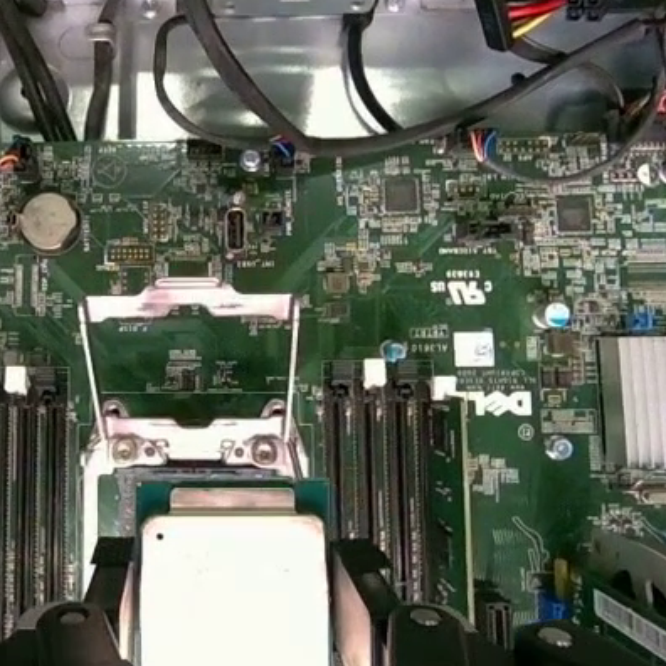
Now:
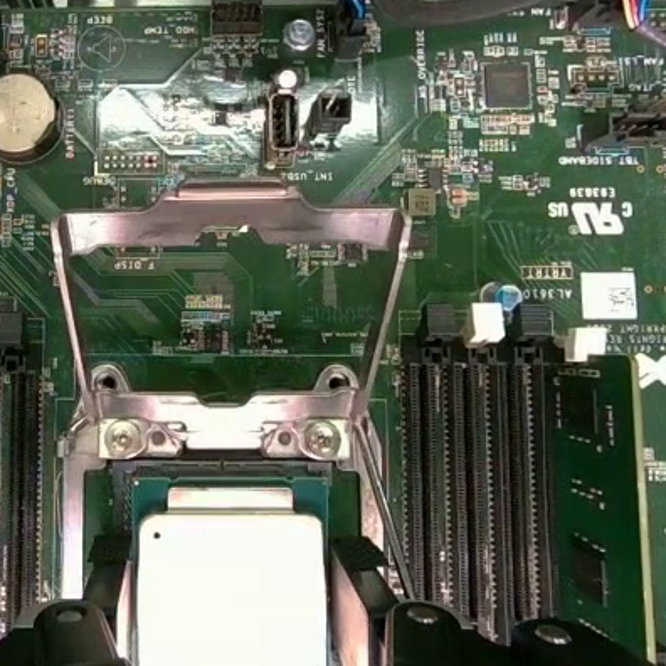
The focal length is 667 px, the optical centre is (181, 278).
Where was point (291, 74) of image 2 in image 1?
[242, 194]
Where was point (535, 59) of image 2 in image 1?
[422, 176]
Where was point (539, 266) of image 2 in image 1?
[423, 328]
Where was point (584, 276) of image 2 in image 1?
[456, 335]
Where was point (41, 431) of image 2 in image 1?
[67, 447]
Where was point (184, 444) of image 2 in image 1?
[167, 456]
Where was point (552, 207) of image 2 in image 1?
[433, 285]
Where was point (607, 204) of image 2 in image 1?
[474, 282]
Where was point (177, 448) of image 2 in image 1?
[163, 458]
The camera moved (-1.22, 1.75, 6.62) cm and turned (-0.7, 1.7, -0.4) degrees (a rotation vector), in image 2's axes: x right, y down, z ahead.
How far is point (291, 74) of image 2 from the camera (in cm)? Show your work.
Same point in image 1: (242, 194)
Lens distortion: small
Without the rotation = (242, 194) rotated by (0.7, -1.7, 0.4) degrees = (223, 186)
Parallax in y = 186 - 74 = 112 px
Pixels from centre = 186 - 278 = -92 px
Depth = (focal length * move down - pixels from centre * move ahead) / parallax = (667 * 1.75 - (-92) * 6.62) / 112 = (1167.25 - (-609.04)) / 112 = 1776.29 / 112 = 15.9 cm
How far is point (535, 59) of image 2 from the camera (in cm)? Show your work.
Same point in image 1: (422, 176)
Lens distortion: small
Without the rotation = (422, 176) rotated by (0.7, -1.7, 0.4) degrees = (401, 170)
Parallax in x = 401 - 535 = -134 px
Pixels from centre = 401 - 181 = 220 px
Depth = (focal length * move right - pixels from centre * move ahead) / parallax = (667 * (-1.22) - 220 * 6.62) / (-134) = (-813.74 - 1456.4) / (-134) = -2270.14 / (-134) = 16.9 cm
